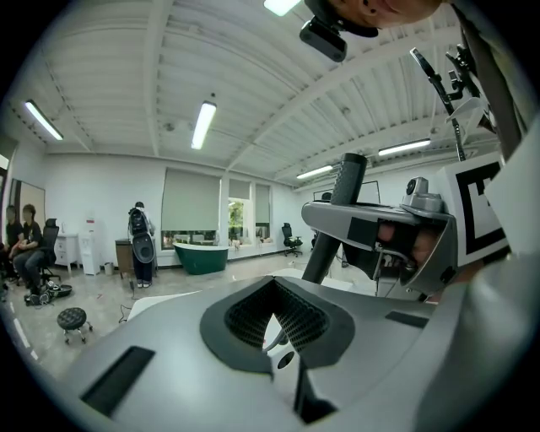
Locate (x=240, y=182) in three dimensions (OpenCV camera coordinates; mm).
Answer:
(-1045, -1056, 4094)

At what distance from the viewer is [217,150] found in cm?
286.1

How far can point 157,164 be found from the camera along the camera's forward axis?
2.50 meters

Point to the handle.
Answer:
(348, 180)

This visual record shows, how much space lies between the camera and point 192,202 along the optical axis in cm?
315.6

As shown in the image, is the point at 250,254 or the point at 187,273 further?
the point at 250,254

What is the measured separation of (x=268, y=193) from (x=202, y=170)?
7.950 ft

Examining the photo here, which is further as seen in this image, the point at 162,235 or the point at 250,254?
the point at 250,254

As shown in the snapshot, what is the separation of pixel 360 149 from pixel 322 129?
1400 mm

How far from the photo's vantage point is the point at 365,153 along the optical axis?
2.84 meters

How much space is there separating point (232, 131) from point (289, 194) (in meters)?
3.60

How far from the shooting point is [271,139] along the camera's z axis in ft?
8.48

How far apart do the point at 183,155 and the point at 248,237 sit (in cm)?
309.0

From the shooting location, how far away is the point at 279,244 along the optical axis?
15.806 feet

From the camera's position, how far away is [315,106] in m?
1.64

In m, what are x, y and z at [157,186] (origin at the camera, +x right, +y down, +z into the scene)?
(-2.888, -0.693, 2.525)

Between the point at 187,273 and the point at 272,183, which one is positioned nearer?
the point at 187,273

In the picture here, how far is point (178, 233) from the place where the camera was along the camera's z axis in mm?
2896
